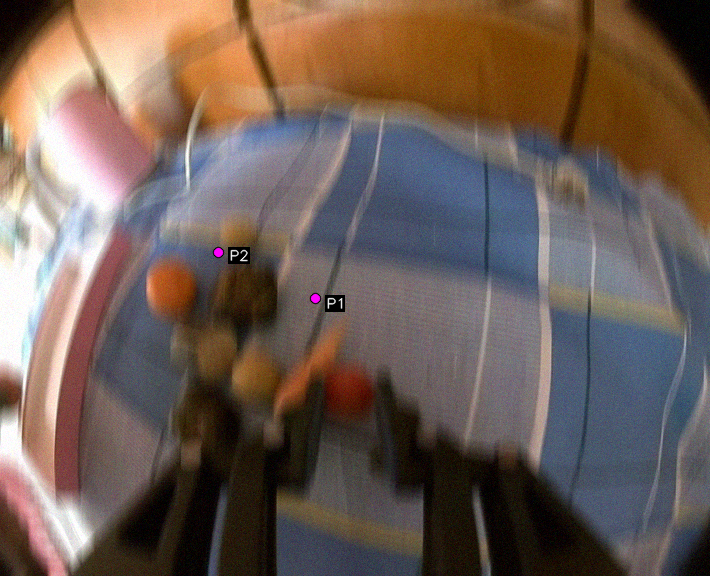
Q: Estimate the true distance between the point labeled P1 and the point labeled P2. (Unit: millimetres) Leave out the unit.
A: 99
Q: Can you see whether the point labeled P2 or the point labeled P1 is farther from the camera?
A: point labeled P2
